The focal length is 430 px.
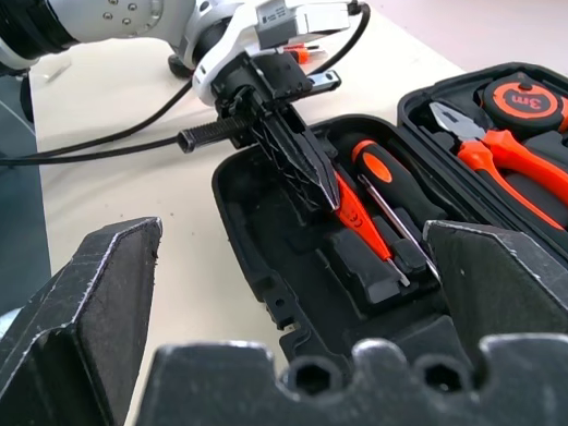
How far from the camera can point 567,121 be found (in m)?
0.32

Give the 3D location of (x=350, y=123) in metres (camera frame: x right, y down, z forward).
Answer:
(0.049, -0.066, 0.322)

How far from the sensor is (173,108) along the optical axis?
390 millimetres

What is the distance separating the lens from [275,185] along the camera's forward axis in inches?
11.84

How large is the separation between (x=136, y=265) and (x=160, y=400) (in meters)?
0.04

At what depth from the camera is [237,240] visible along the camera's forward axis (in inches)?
9.75

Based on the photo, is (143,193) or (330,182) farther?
(143,193)

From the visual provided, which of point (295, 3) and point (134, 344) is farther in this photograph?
point (295, 3)

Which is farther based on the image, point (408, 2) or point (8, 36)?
point (408, 2)

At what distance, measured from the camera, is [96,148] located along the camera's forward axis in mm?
361

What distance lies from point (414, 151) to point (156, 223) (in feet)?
0.75

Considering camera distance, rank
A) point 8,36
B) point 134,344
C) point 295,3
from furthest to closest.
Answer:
point 8,36
point 295,3
point 134,344

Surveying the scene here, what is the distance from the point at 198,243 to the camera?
0.28 meters

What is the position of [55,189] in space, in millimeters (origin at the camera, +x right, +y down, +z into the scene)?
(-178, -19, 329)

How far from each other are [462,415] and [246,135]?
10.03 inches

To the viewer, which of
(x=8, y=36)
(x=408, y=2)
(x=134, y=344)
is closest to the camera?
(x=134, y=344)

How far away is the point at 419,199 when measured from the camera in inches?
10.64

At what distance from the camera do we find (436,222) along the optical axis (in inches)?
3.99

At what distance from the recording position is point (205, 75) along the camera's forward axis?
26.3 centimetres

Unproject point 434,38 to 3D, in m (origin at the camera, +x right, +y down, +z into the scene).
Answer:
(0.157, -0.183, 0.460)

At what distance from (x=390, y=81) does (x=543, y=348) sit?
1.268 ft

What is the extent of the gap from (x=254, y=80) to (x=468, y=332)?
0.684 feet

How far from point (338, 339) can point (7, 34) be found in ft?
0.88
